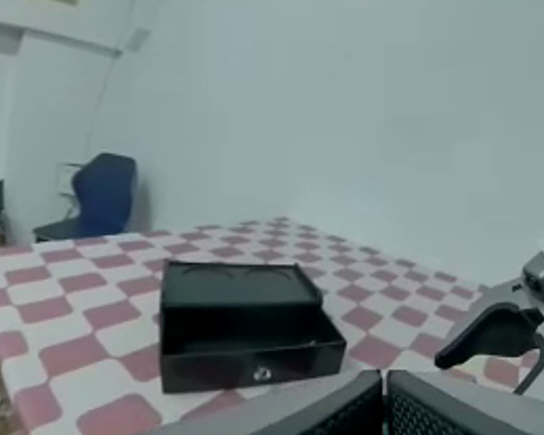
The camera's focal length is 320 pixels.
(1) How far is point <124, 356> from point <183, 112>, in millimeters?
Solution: 1590mm
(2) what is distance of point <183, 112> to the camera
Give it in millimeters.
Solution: 1798mm
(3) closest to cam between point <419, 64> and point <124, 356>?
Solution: Point <124, 356>
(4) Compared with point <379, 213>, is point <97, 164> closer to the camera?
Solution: No
